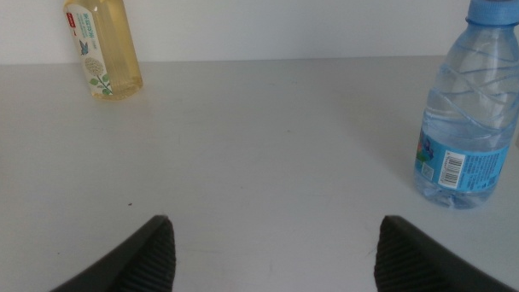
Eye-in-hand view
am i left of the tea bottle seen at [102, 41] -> No
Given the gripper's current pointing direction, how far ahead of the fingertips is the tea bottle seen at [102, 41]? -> 0.398 metres in the pointing direction.
